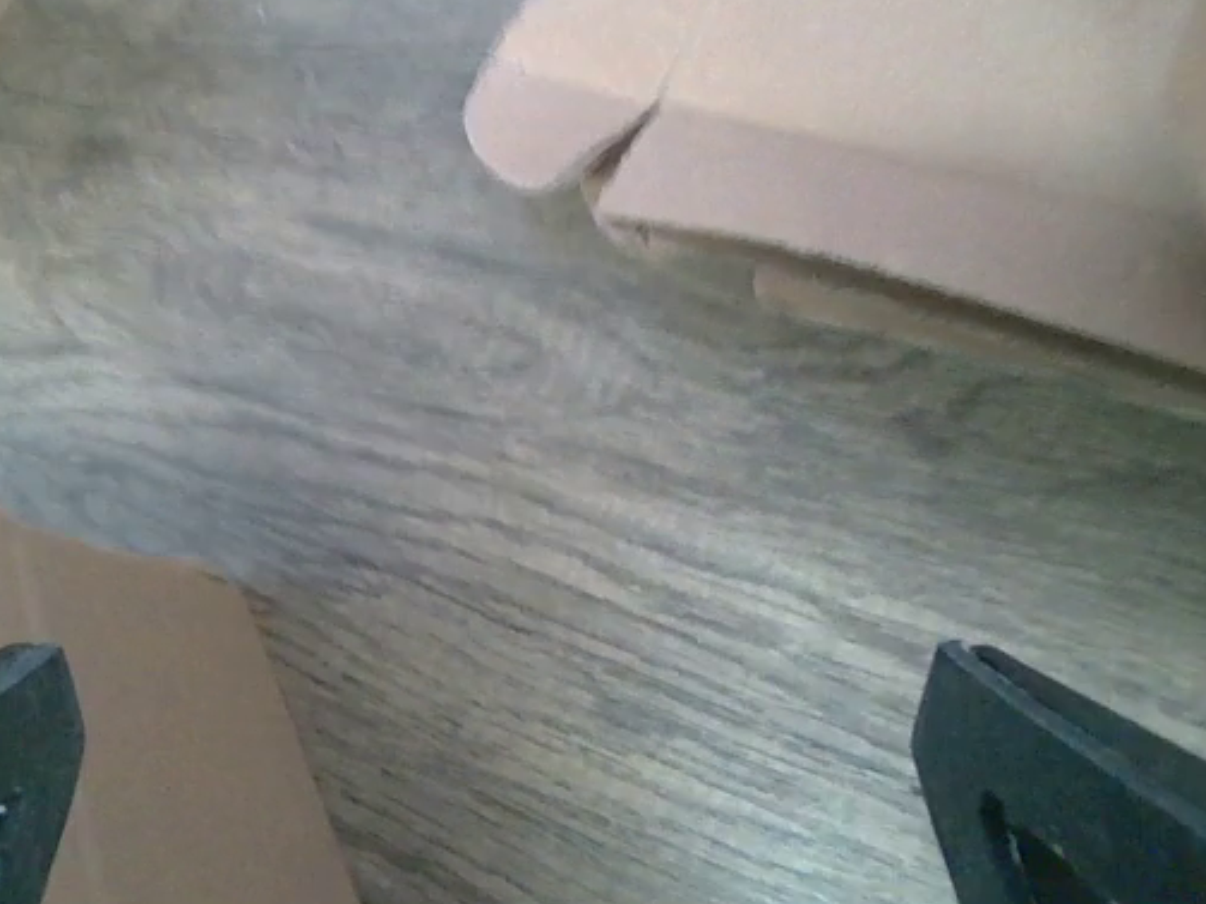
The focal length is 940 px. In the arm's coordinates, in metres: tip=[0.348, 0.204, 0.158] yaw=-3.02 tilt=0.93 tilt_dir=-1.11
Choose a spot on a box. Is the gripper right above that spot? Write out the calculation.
Box: at (195, 833)
Where the gripper would land: (745, 749)
Gap right in the image: about -0.108 m
Gap up in the image: about -0.019 m
Image right, in the arm's axes = (cos(yaw), sin(yaw)) = (cos(-3.02), sin(-3.02)) = (-0.993, -0.121)
Image up, in the arm's axes = (-sin(yaw), cos(yaw)) = (0.121, -0.993)
Move = gap right * image right + gap up * image up = -0.108 * (-0.993, -0.121) + (-0.019) * (0.121, -0.993) = (0.105, 0.032) m
New position = tip + move = (0.348, 0.204) + (0.105, 0.032) = (0.453, 0.236) m
Length of the move = sqrt(0.105^2 + 0.032^2) = 0.110 m
Lined up (within 0.02 m)? 0.110 >= 0.02, so no
